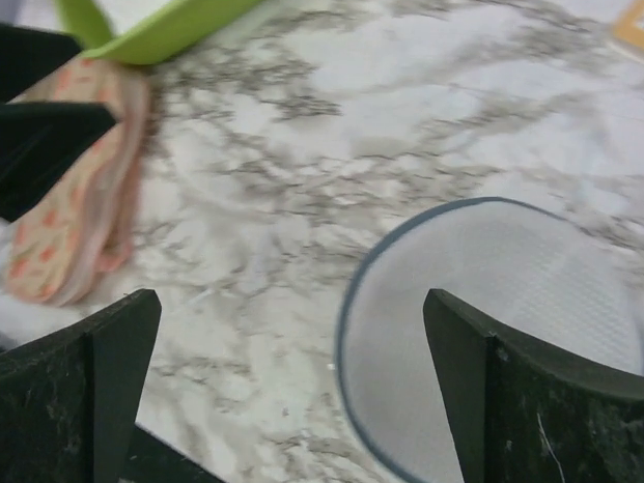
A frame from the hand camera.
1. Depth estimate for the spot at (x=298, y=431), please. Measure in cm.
41.3 cm
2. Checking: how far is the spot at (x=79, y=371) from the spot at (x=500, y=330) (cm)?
9.6 cm
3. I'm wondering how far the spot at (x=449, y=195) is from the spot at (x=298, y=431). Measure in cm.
25.2 cm
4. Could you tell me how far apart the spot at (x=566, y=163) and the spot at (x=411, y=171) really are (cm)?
11.9 cm
